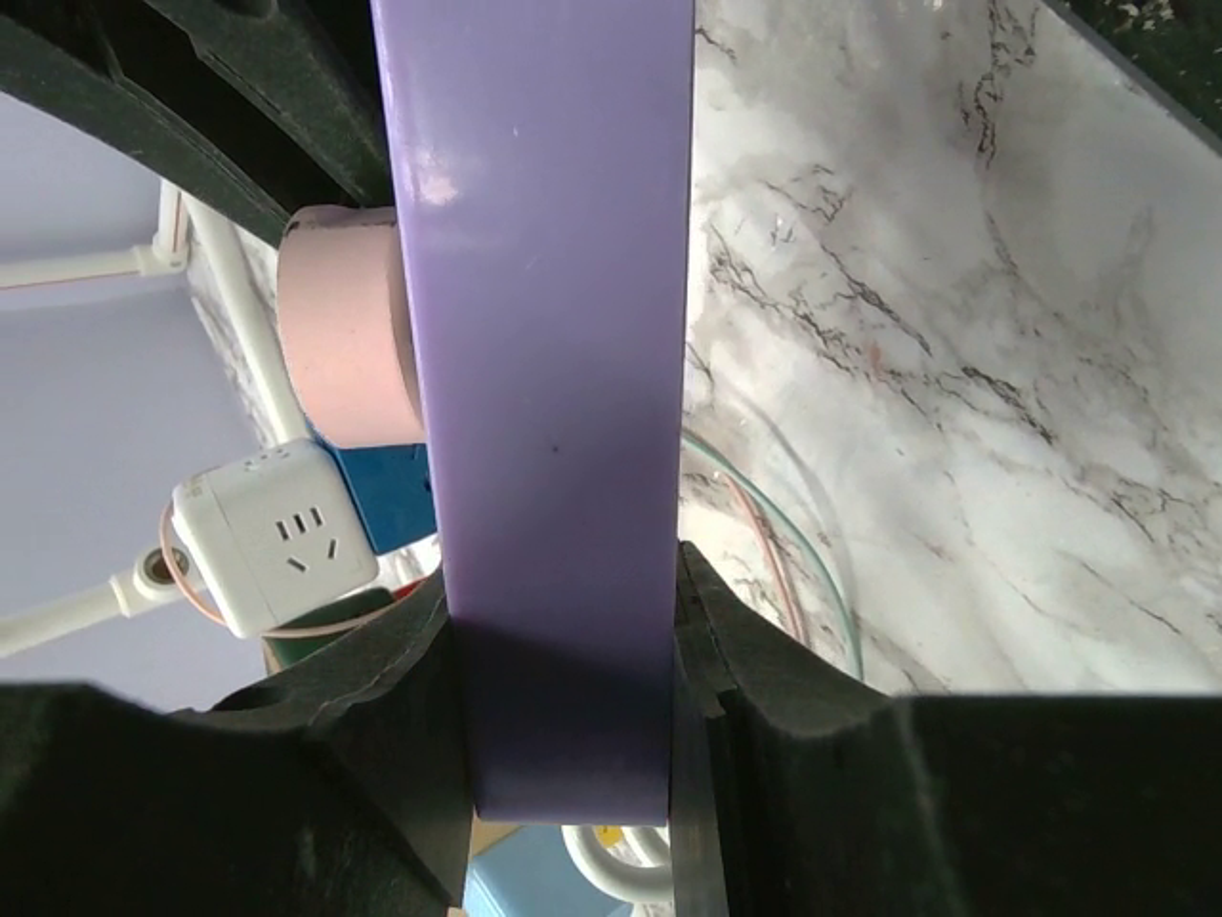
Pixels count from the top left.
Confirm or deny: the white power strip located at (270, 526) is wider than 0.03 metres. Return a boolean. True
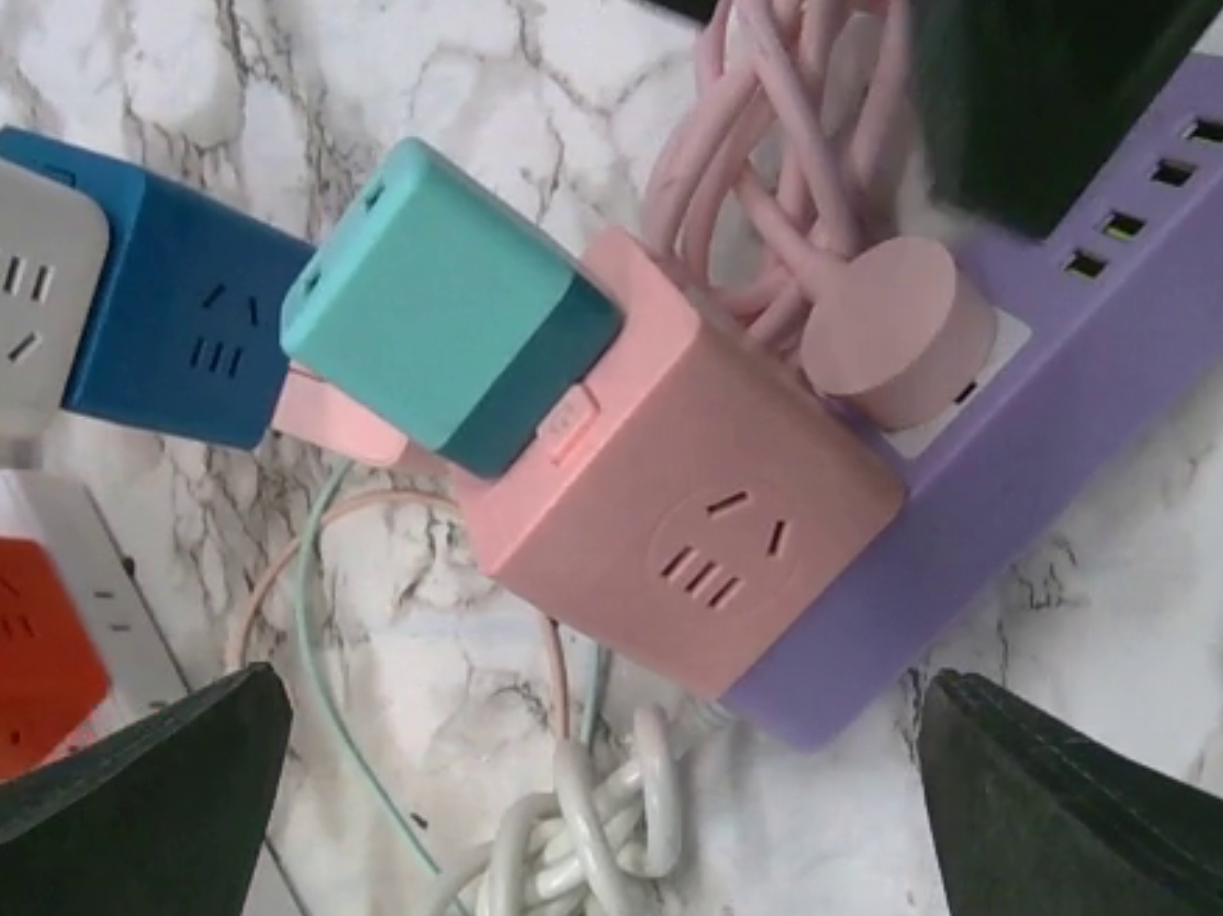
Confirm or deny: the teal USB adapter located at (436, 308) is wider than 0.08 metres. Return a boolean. False
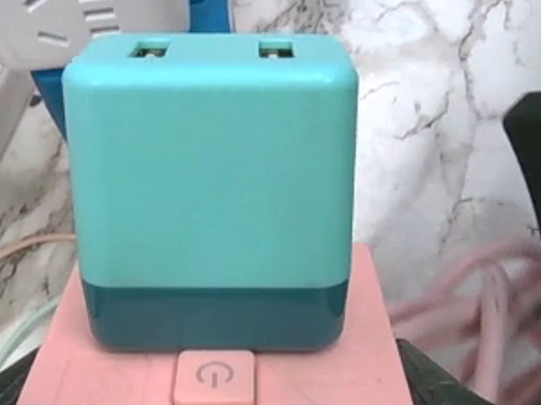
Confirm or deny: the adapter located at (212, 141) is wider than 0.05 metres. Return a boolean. False
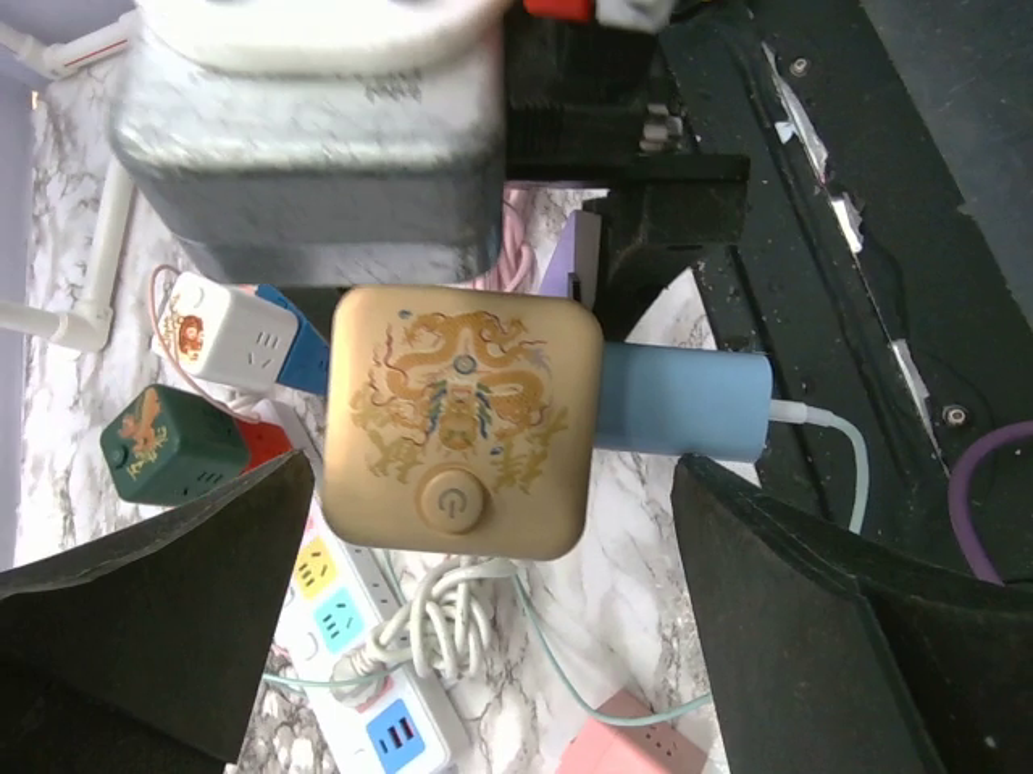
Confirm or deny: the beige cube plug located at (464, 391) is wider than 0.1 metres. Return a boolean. False
